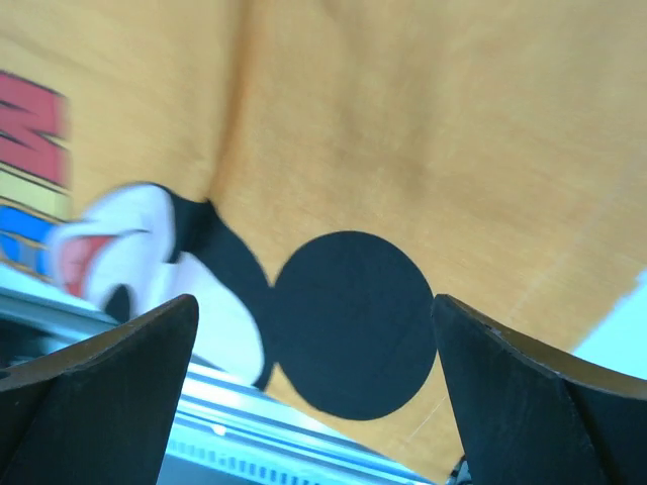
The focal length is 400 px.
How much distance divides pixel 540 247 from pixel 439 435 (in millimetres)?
174

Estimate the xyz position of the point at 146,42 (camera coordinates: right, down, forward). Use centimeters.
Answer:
(-11.5, -13.2, 25.4)

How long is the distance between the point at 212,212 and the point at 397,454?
252mm

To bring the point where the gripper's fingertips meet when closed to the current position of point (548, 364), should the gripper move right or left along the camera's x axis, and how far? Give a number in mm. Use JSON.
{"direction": "right", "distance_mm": 51}

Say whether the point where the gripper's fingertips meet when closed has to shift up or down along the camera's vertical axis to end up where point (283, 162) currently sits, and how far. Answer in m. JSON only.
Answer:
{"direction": "up", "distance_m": 0.075}

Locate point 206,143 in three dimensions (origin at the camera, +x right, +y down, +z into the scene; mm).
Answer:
(-79, -69, 266)

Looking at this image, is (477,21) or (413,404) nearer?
(477,21)

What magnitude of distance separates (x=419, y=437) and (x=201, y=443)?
21.7 centimetres

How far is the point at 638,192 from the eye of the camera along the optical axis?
22.2 centimetres

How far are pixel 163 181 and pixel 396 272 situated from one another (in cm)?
18.0

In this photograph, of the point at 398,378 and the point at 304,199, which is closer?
the point at 304,199

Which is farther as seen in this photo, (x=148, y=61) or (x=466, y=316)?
(x=148, y=61)

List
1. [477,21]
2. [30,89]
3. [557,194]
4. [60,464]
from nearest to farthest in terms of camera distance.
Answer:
1. [60,464]
2. [477,21]
3. [557,194]
4. [30,89]

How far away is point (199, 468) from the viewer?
41.2 centimetres

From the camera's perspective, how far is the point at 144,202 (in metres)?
0.303

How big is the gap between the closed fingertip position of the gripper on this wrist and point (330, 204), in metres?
0.128

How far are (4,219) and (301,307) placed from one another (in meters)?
0.277

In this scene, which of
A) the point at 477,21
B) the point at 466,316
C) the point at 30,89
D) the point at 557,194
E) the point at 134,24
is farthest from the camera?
the point at 30,89

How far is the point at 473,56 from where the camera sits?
0.217 m

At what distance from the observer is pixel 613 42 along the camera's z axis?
0.657 feet

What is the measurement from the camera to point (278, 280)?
0.300 m

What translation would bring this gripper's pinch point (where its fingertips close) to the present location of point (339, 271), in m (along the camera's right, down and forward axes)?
(0.015, -0.002, 0.136)

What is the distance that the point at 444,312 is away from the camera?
138 mm

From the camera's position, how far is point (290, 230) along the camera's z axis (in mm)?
282

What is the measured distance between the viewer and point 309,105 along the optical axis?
244 millimetres

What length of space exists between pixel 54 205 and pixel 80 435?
0.314m

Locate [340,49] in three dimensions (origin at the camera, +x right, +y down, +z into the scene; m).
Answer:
(0.010, -0.115, 0.230)
